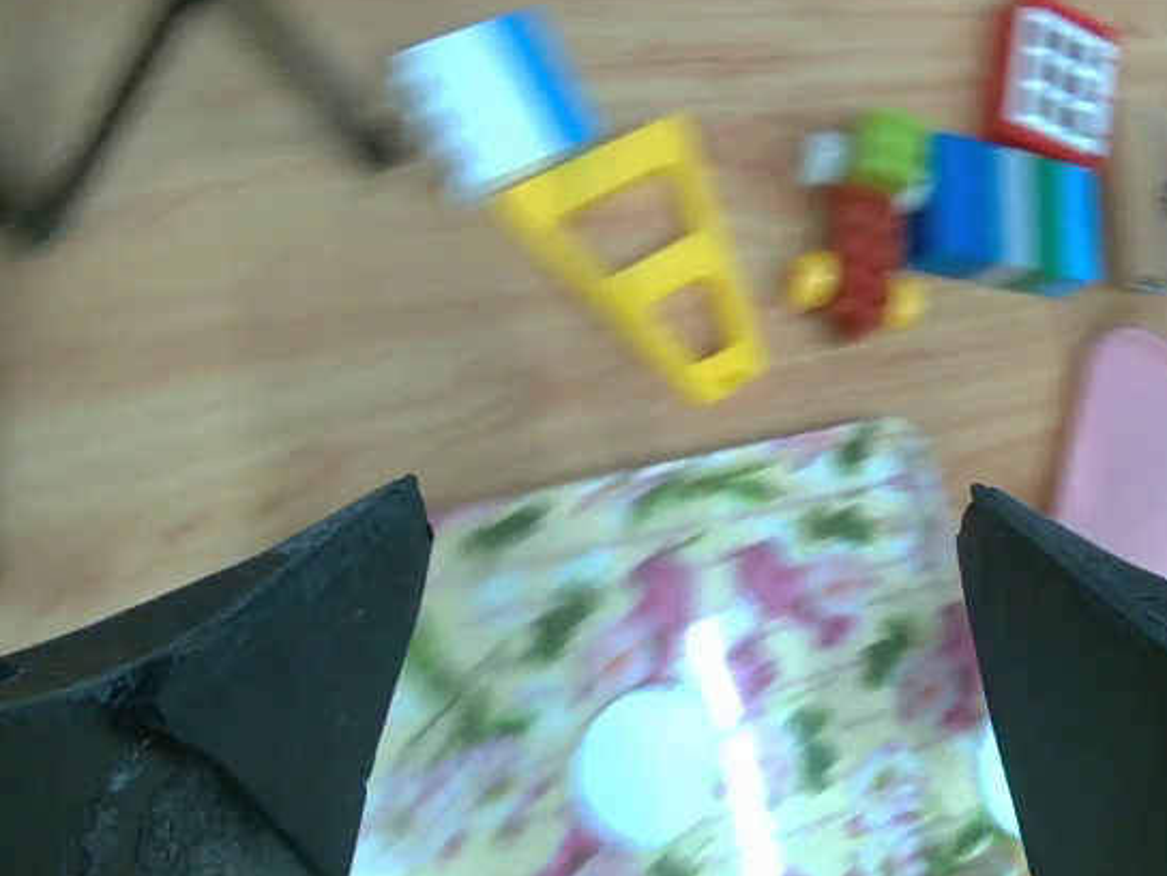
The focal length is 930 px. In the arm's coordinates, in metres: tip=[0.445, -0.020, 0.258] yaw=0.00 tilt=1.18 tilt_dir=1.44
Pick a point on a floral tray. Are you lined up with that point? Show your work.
Floral tray: at (687, 720)
Spot straight below the gripper: (508, 586)
Error right in the image ≈ 0.077 m
Error up in the image ≈ -0.052 m
Image right, in the arm's axes = (cos(yaw), sin(yaw)) = (cos(0.00), sin(0.00)) = (1.000, 0.000)
Image up, in the arm's axes = (-sin(yaw), cos(yaw)) = (0.000, 1.000)
Move = error right × image right + error up × image up = 0.077 × (1.000, 0.000) + (-0.052) × (0.000, 1.000) = (0.077, -0.052) m
Target = tip + move = (0.445, -0.020) + (0.077, -0.052) = (0.522, -0.072) m
Length of the move = √(0.077² + (-0.052)²) = 0.093 m
Lined up (within 0.02 m)? 0.093 ≥ 0.02, so no
